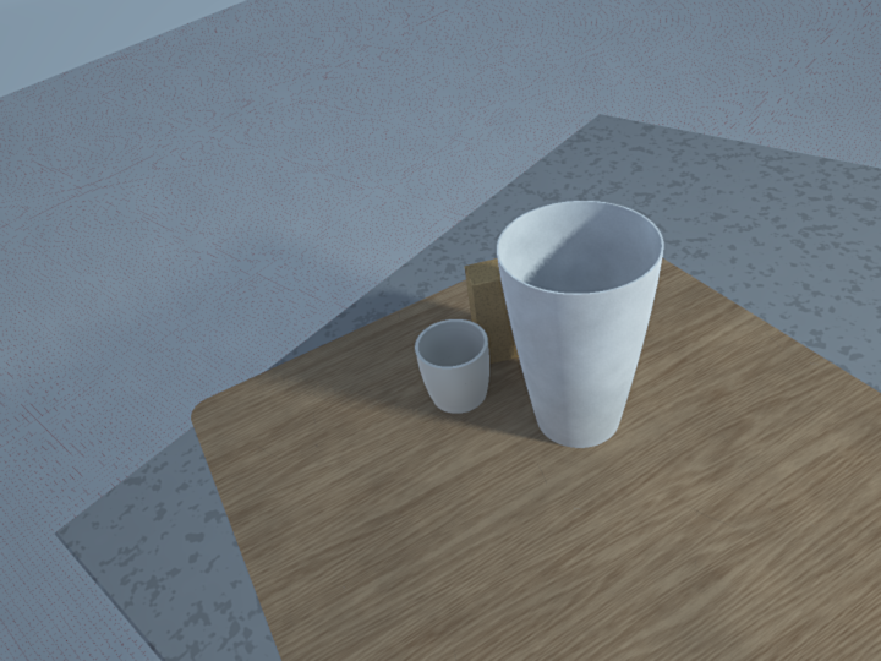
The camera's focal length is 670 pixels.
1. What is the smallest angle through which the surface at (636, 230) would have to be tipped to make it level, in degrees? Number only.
86
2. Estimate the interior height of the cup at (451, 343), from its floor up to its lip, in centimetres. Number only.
4.9
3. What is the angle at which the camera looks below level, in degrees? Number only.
41
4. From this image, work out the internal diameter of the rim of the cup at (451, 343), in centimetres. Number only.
5.1
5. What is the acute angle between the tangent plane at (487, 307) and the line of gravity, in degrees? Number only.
0
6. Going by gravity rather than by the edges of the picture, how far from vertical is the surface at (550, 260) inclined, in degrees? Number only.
6
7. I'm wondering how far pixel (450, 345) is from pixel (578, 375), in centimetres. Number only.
14.6
